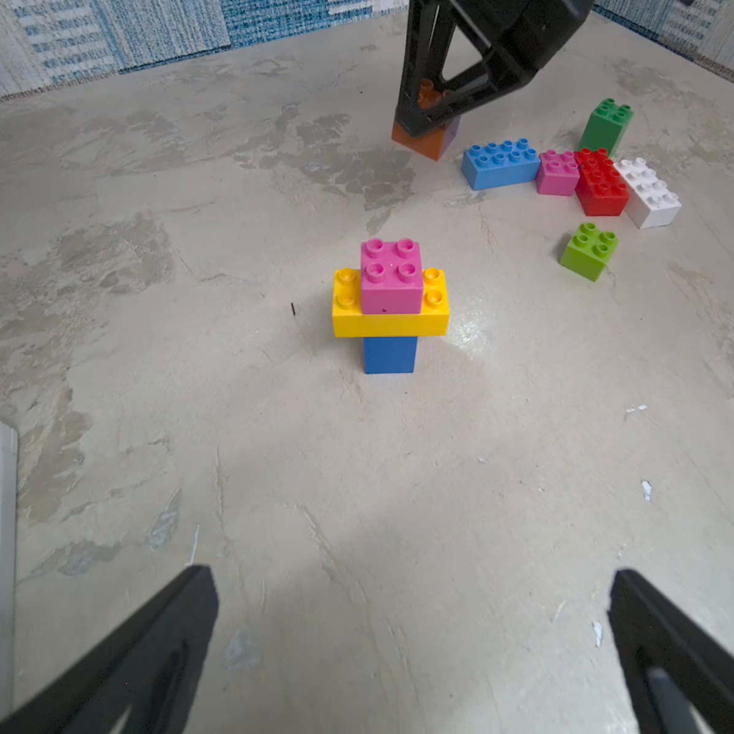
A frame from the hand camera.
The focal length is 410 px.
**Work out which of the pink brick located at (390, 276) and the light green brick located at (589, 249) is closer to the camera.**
the pink brick

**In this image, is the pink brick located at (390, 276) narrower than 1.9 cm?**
no

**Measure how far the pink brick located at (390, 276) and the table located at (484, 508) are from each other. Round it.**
around 12 cm

